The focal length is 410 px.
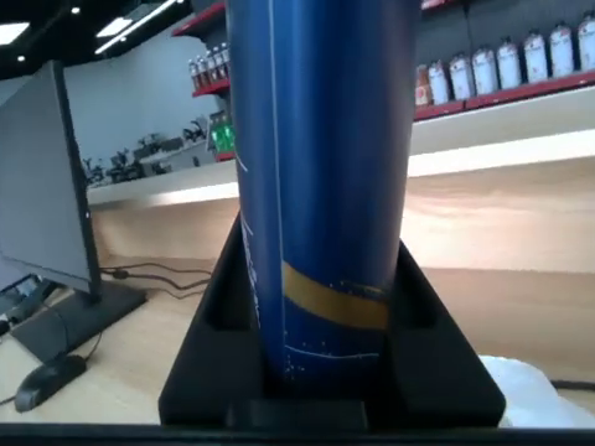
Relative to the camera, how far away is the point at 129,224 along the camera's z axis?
0.805 meters

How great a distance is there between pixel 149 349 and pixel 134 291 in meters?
0.194

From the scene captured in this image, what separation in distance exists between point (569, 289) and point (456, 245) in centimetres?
10.7

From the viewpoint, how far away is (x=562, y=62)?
5.158 feet

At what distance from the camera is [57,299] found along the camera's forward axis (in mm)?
792

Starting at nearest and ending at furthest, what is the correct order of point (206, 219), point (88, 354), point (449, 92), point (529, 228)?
point (529, 228) → point (88, 354) → point (206, 219) → point (449, 92)

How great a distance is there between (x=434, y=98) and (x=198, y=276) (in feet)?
4.974

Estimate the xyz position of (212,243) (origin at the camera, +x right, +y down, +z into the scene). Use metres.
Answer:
(-0.145, 0.035, 0.686)

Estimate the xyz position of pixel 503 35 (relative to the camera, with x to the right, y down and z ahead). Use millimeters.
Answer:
(876, -800, 1749)

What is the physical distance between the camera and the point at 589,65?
154.3 cm

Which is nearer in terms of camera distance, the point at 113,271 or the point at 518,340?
the point at 518,340

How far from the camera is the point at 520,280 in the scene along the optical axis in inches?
15.97

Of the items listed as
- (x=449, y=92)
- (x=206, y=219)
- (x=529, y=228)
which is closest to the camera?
(x=529, y=228)

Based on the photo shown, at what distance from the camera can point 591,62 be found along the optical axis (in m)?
1.534

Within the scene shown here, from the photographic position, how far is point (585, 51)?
153.3 cm

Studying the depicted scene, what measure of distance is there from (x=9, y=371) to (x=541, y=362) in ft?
2.153

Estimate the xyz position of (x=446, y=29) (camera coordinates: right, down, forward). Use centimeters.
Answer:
(66.9, -87.3, 183.8)

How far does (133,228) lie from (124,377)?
1.348 ft

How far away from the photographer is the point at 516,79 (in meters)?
1.659

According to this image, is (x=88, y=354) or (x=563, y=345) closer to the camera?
(x=563, y=345)

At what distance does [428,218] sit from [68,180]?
439mm

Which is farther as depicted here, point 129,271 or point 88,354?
point 129,271

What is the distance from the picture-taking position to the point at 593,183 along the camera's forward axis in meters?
0.348
